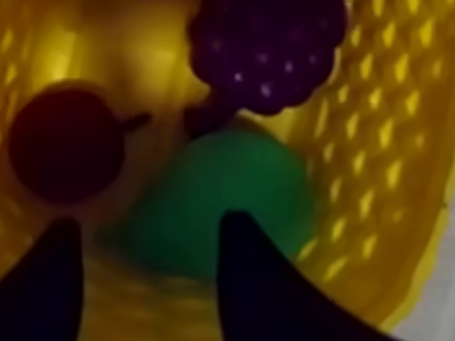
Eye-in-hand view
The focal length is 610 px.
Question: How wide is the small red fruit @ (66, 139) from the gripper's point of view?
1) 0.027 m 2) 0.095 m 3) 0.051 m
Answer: 3

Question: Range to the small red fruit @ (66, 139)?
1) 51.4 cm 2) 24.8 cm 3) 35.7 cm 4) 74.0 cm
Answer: 2

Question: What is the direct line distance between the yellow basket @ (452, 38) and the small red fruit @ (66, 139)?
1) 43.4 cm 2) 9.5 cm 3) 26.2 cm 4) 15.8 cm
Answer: 4

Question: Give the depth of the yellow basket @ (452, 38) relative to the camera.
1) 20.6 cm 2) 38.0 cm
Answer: 1

